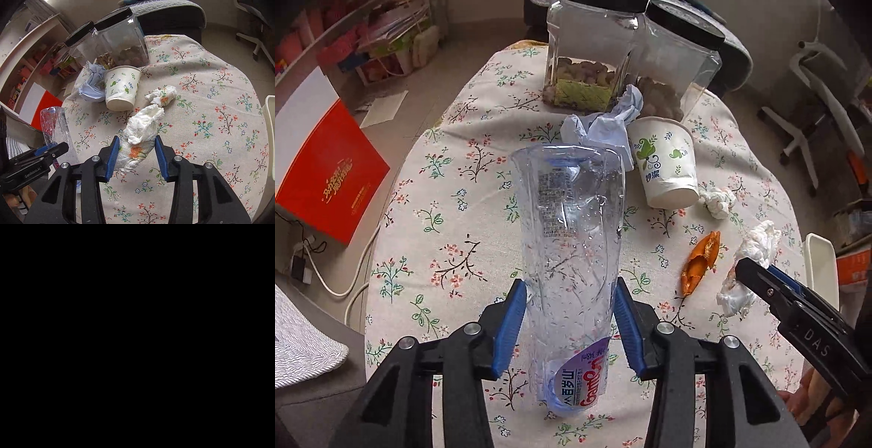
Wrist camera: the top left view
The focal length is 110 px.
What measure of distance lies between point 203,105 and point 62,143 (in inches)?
10.13

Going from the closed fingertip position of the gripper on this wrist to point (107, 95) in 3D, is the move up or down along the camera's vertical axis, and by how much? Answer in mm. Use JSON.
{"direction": "up", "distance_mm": 68}

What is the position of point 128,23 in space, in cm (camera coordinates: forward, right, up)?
(16.0, -1.9, 18.2)

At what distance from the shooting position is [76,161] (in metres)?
0.169

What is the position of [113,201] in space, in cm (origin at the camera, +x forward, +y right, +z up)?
(14.3, -4.4, -16.5)

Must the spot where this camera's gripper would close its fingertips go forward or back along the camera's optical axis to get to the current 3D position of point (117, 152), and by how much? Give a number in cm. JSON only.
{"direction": "back", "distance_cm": 2.4}

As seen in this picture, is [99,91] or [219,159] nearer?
[219,159]

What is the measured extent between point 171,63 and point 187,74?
0.042m

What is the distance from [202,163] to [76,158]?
0.744 ft

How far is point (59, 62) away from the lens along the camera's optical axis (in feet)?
2.458

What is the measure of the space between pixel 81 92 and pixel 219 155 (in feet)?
0.939

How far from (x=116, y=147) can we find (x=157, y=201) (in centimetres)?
12.4

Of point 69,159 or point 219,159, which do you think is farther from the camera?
point 69,159

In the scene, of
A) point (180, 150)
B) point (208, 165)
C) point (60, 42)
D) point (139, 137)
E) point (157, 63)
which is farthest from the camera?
point (60, 42)

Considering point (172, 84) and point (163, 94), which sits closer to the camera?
point (163, 94)

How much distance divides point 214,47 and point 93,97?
898 millimetres

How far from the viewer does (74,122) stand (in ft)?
0.866

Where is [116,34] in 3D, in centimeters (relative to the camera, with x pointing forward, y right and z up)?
(17.7, -4.4, 16.6)

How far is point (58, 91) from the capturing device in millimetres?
1003

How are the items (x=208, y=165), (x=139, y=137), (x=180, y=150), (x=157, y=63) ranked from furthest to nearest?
(x=157, y=63) → (x=180, y=150) → (x=139, y=137) → (x=208, y=165)

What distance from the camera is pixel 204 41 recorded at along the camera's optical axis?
595mm

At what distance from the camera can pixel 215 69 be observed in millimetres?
190

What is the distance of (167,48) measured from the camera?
25.3 cm

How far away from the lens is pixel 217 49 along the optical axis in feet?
1.715

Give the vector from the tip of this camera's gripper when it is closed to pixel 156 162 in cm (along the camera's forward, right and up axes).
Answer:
(2.8, 2.9, -4.4)

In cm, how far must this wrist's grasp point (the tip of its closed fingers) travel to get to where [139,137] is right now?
2.4

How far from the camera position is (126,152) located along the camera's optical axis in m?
0.107
